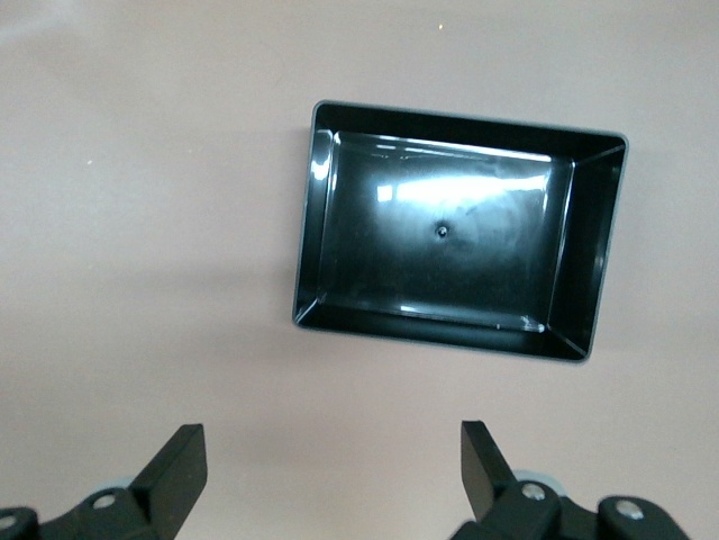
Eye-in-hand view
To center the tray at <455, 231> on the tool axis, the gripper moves 13.1 centimeters to the right and 6.6 centimeters up.
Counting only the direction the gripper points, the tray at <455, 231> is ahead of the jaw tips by 38.9 centimeters.
